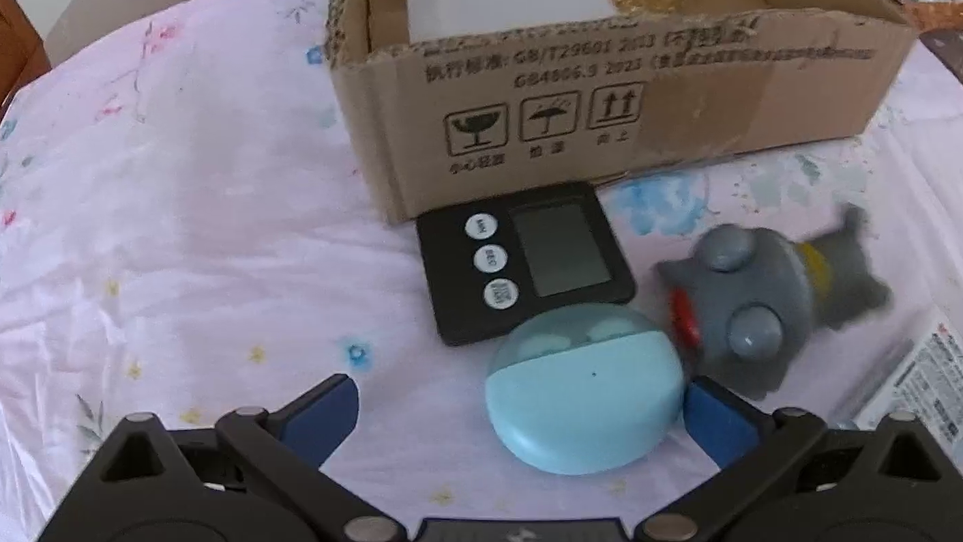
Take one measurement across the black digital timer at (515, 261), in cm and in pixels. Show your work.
Actual span ≈ 6.8 cm
Edge pixels: (427, 281), (616, 240)
Apparent span = √((616 − 427)² + (281 − 240)²) = 193 px
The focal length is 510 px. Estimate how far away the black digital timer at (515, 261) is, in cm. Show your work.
Depth = focal length × actual span / apparent span = 510 × 6.8 / 193 = 18.0 cm
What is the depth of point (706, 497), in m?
0.066
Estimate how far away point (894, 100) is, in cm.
25.7
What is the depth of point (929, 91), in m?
0.271
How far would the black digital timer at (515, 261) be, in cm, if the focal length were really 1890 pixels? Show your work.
Depth = focal length × actual span / apparent span = 1890 × 6.8 / 193 = 66.6 cm
